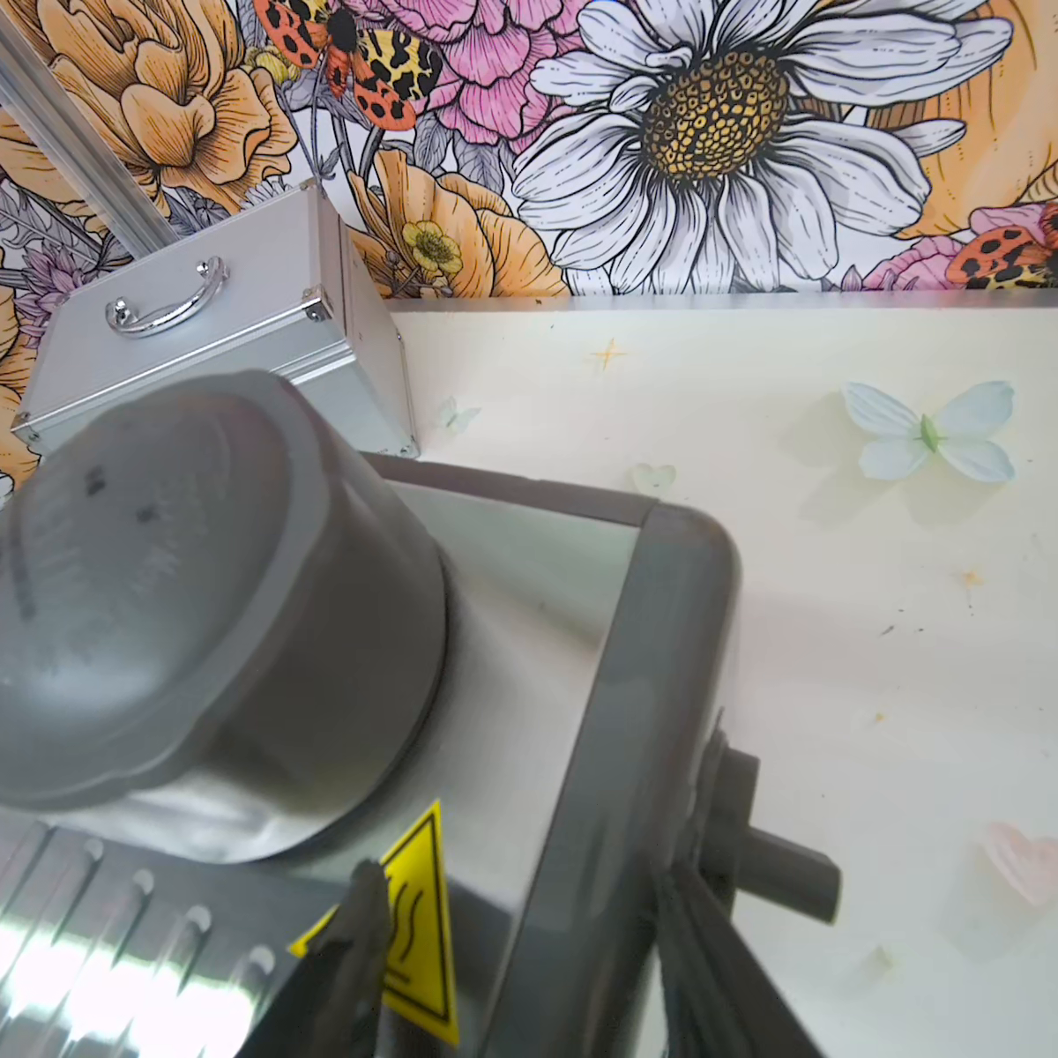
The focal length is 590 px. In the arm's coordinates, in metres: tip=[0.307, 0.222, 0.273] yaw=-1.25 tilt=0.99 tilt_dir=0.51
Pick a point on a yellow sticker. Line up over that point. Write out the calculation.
Yellow sticker: pixel (416, 916)
Going straight down, the gripper lands at: (528, 891)
Gap right in the image ≈ -0.018 m
Gap up in the image ≈ -0.003 m
Image right, in the arm's axes = (cos(yaw), sin(yaw)) = (cos(-1.25), sin(-1.25)) = (0.315, -0.949)
Image up, in the arm's axes = (-sin(yaw), cos(yaw)) = (0.949, 0.315)
Move = gap right * image right + gap up * image up = -0.018 * (0.315, -0.949) + (-0.003) * (0.949, 0.315) = (-0.009, 0.016) m
Target = tip + move = (0.307, 0.222) + (-0.009, 0.016) = (0.298, 0.238) m
Distance to move = sqrt((-0.009)^2 + 0.016^2) = 0.018 m
Lined up before moving (within 0.02 m)? 0.018 < 0.02, so yes
